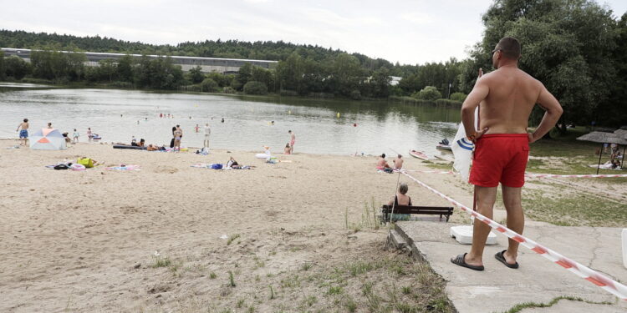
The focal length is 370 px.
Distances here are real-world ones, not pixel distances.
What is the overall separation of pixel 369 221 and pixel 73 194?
26.9ft

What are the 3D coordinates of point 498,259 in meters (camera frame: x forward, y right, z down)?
(4.08, 2.02, 1.12)

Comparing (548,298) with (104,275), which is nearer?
(548,298)

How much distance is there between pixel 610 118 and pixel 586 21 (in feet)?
29.8

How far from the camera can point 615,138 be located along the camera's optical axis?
16.7 m

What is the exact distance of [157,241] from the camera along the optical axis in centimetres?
746

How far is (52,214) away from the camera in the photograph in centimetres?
865

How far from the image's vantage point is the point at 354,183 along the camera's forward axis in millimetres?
15562

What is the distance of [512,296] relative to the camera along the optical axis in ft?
10.7

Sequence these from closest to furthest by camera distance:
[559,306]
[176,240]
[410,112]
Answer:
[559,306], [176,240], [410,112]

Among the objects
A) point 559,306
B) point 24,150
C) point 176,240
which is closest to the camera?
point 559,306

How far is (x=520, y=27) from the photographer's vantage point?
26672 millimetres

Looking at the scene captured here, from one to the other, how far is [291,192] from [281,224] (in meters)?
3.96

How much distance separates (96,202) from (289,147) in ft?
52.3

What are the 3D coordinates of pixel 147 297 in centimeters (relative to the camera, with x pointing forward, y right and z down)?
(470, -208, 177)

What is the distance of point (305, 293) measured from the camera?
4.15m

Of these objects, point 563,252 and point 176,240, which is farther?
point 176,240

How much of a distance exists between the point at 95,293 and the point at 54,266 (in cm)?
162

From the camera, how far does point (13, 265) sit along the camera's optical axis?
5.95 metres

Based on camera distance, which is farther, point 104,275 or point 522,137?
point 104,275

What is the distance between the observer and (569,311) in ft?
9.92

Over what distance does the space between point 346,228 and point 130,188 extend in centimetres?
768

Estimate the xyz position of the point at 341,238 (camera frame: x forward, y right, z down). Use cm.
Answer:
(656, 49, 143)
